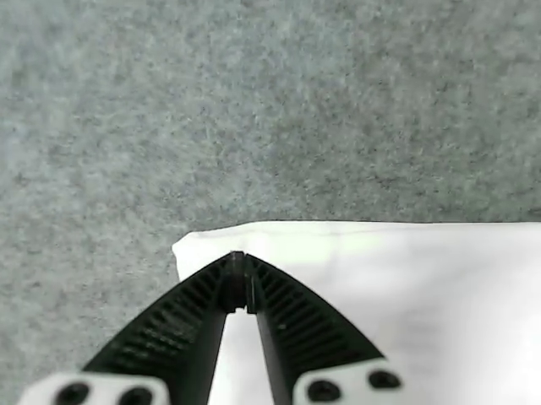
### Camera distance of the spot at pixel (295, 205), in mm?
~154 mm

### Which is at a greater distance from the camera, the spot at pixel (324, 339) or the spot at pixel (319, 34)?
the spot at pixel (319, 34)

### Can you tell if the spot at pixel (281, 188) is more than 300 mm away from the camera?
nope

### How far into the scene is the spot at pixel (232, 202), counting from the camera, in mm?
~153 mm

### At what distance from the camera does the spot at pixel (423, 345) appear, in mm?
~169 mm

